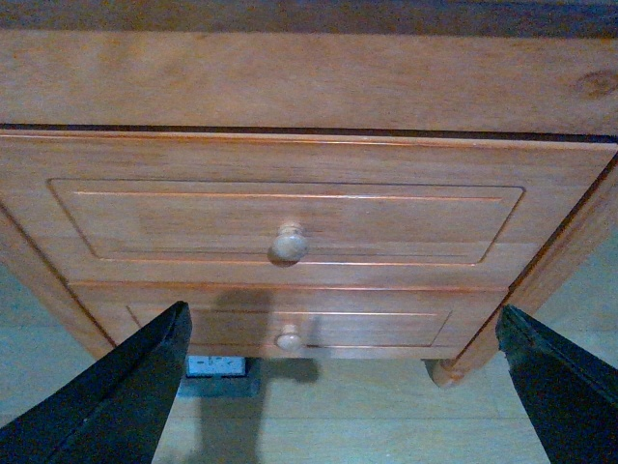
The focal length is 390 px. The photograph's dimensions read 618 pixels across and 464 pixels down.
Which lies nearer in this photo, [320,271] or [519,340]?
[519,340]

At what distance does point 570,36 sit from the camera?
16.4 cm

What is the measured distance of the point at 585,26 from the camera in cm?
16.1

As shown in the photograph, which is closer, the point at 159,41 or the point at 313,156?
the point at 159,41

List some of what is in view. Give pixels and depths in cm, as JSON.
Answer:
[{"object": "knob", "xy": [289, 242], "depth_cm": 24.2}]

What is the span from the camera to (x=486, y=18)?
15.8 centimetres

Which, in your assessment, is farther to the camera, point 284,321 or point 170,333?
point 284,321

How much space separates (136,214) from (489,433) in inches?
19.17

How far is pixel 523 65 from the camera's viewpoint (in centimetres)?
17.3

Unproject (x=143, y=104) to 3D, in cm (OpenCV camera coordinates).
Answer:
(-8.0, -6.4, 18.6)

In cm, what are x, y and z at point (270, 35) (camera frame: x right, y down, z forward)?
(-1.6, -8.5, 16.2)

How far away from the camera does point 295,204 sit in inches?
9.25

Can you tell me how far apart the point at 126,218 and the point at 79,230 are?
0.123 ft

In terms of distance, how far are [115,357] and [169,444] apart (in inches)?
18.51

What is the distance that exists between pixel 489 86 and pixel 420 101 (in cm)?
3.2

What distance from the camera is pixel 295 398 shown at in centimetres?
50.4

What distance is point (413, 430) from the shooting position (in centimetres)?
48.0

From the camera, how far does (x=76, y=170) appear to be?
21.6 centimetres
